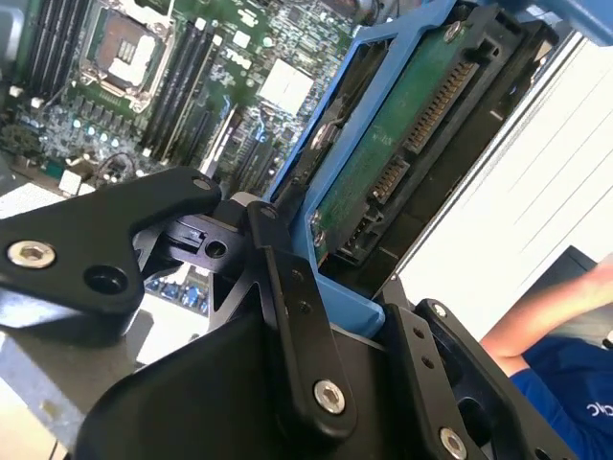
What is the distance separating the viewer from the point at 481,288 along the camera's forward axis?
59.1cm

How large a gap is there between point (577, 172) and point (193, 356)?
59.8 cm

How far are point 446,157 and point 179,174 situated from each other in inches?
3.01

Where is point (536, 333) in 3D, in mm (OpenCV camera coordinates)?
(488, 220, 791)

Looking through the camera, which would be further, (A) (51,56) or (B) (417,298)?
(B) (417,298)

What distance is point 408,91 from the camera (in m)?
0.116

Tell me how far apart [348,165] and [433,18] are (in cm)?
5.2

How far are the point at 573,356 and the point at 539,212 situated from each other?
0.607 meters

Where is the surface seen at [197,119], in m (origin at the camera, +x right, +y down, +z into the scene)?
(-0.121, -0.123, 0.427)

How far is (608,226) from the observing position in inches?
25.98

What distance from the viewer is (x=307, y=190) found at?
0.476 feet

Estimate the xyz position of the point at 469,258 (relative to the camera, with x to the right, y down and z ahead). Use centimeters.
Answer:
(24.6, 4.5, 56.6)

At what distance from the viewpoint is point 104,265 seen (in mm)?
71

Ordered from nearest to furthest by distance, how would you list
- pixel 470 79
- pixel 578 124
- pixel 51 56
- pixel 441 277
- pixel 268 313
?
pixel 268 313 < pixel 470 79 < pixel 51 56 < pixel 578 124 < pixel 441 277

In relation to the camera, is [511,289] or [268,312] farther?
[511,289]

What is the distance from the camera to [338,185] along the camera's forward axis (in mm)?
130

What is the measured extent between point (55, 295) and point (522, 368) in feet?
3.067

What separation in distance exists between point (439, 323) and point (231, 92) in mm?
373

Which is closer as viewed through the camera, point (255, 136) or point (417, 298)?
point (255, 136)

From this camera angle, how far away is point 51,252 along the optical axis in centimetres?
6.8

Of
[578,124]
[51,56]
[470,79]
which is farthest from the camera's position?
[578,124]

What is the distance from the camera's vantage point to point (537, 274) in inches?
23.13

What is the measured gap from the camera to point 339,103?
0.170 metres
